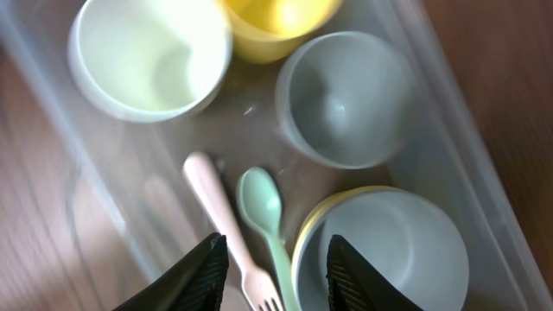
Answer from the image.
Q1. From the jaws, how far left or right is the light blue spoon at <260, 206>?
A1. Left 1.2 centimeters

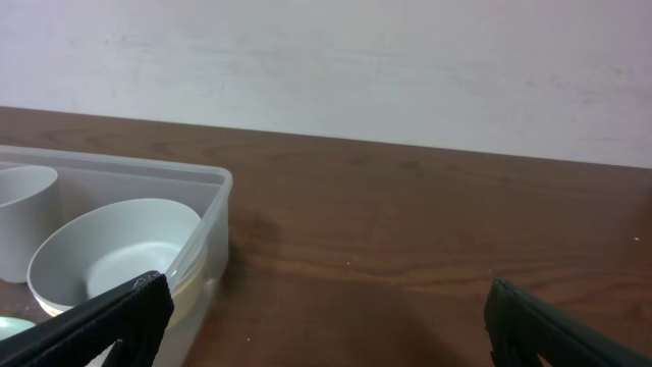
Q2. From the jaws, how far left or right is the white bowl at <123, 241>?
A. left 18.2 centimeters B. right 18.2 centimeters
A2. A

